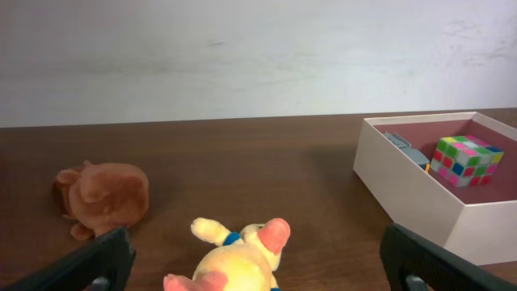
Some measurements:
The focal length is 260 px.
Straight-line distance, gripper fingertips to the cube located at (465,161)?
About 39.7 cm

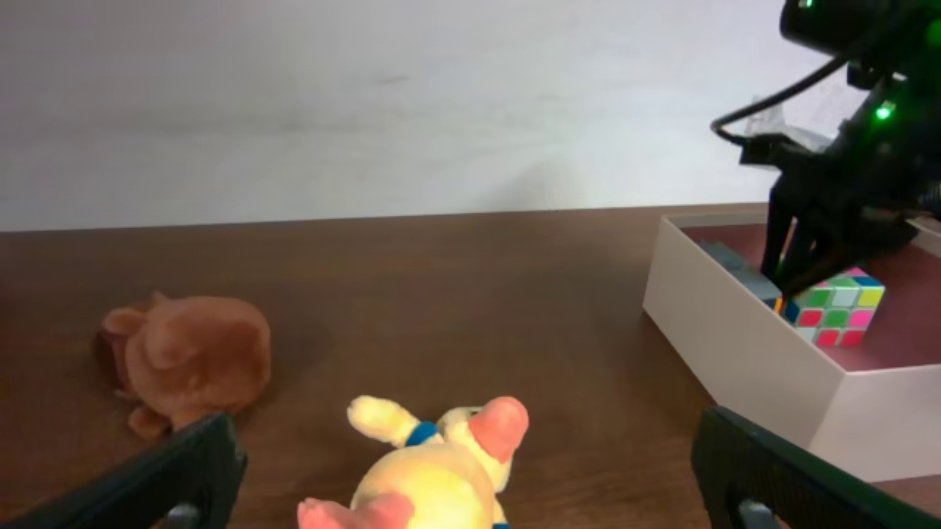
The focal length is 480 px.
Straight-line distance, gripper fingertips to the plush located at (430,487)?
About 12.6 cm

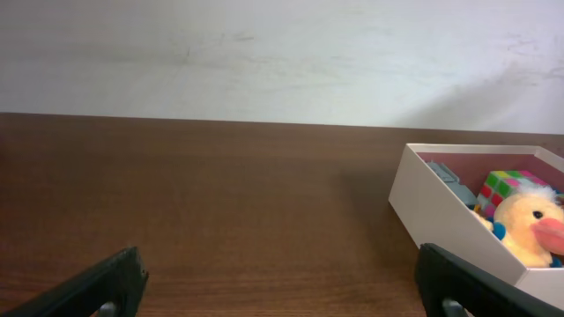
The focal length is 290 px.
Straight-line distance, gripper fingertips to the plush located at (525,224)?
About 26.9 cm

